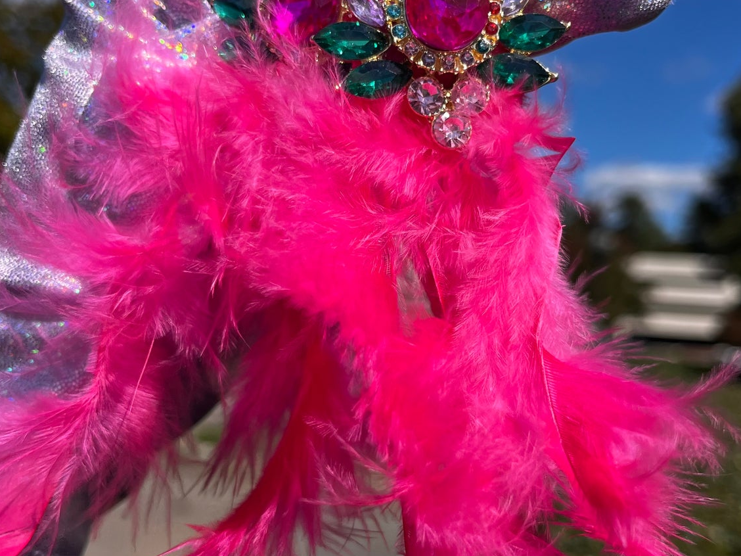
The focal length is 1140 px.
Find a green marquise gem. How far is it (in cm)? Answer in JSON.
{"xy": [351, 41], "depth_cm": 18.1}
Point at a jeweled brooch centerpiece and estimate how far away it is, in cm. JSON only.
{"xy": [409, 24], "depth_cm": 17.9}
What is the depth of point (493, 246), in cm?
17.9
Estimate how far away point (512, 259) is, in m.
0.18
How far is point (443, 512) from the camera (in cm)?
17.6
